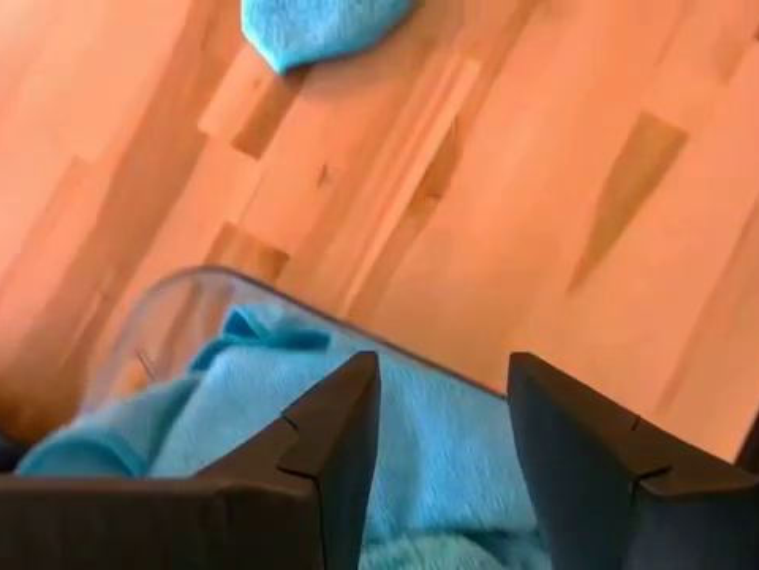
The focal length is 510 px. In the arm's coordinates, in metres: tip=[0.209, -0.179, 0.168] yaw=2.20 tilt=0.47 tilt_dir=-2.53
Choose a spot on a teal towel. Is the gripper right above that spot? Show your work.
Teal towel: pixel (299, 32)
Where the gripper would land: (429, 367)
Error right in the picture: about -0.068 m
Error up in the picture: about 0.185 m
Picture right, in the arm's axes = (cos(yaw), sin(yaw)) = (cos(2.20), sin(2.20)) = (-0.589, 0.808)
Picture up, in the arm's axes = (-sin(yaw), cos(yaw)) = (-0.808, -0.589)
Move = error right * picture right + error up * picture up = -0.068 * (-0.589, 0.808) + 0.185 * (-0.808, -0.589) = (-0.109, -0.164) m
New position = tip + move = (0.209, -0.179) + (-0.109, -0.164) = (0.100, -0.343) m
Distance to move = sqrt((-0.109)^2 + (-0.164)^2) = 0.197 m
Lined up (within 0.02 m)? 0.197 >= 0.02, so no
